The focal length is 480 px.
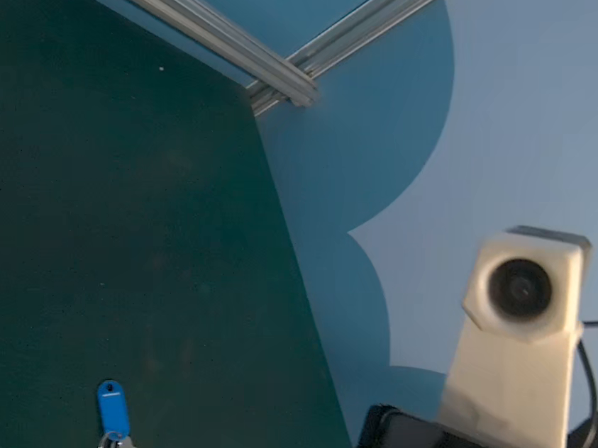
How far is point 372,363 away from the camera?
71.5 cm

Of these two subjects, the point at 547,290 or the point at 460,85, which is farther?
the point at 460,85

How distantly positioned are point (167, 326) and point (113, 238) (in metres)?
0.094

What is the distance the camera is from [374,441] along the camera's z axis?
17.3 cm

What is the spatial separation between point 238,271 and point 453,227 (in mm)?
314

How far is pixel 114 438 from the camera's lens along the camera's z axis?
1.230ft

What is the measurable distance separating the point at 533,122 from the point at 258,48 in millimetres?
377

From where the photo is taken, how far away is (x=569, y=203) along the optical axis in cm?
61.3

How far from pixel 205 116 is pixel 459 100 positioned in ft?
1.158

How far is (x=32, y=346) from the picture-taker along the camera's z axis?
361mm

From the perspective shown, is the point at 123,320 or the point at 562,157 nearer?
the point at 123,320

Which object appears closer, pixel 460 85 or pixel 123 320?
pixel 123 320

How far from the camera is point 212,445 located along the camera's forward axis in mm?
461

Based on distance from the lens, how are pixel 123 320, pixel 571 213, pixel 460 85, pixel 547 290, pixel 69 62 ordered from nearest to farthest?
1. pixel 547 290
2. pixel 123 320
3. pixel 69 62
4. pixel 571 213
5. pixel 460 85

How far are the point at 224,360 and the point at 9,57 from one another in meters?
0.328

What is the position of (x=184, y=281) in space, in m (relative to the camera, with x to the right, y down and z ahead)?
(-0.123, 0.062, 0.520)

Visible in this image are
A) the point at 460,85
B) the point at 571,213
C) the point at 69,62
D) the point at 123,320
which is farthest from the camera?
the point at 460,85

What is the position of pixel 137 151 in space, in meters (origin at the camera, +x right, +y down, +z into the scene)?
(-0.173, -0.067, 0.542)

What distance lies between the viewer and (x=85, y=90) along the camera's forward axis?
0.514 m

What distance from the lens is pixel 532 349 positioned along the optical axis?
0.500 feet

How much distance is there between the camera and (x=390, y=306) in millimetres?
720

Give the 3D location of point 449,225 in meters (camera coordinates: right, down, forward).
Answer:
(0.219, 0.007, 0.687)

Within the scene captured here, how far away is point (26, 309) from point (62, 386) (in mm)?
61
